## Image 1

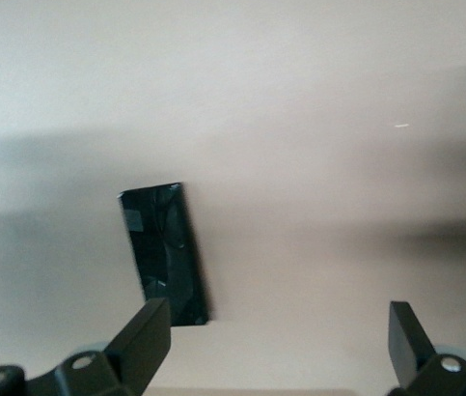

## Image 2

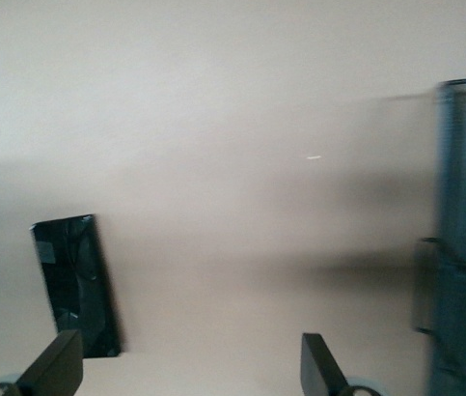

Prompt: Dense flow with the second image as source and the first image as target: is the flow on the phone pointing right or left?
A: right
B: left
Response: A

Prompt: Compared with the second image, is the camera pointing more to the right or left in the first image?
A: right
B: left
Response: B

